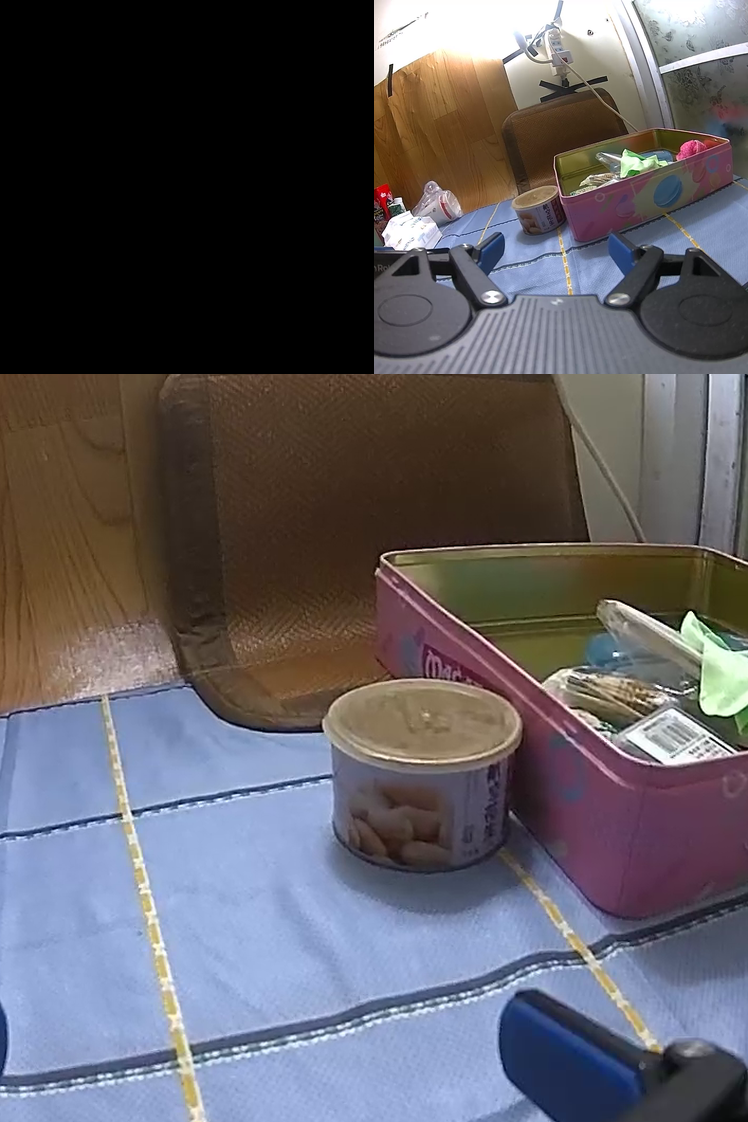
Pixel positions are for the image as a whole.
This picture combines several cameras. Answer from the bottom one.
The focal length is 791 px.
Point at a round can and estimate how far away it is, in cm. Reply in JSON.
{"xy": [419, 771], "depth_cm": 29.3}
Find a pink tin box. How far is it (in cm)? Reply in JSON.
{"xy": [711, 818], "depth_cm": 26.2}
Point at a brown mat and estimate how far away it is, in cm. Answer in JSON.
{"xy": [373, 510], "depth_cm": 53.4}
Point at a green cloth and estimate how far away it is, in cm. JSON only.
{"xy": [734, 680], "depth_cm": 32.4}
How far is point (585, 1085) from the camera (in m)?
0.109
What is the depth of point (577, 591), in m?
0.517
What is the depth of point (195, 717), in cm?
46.2
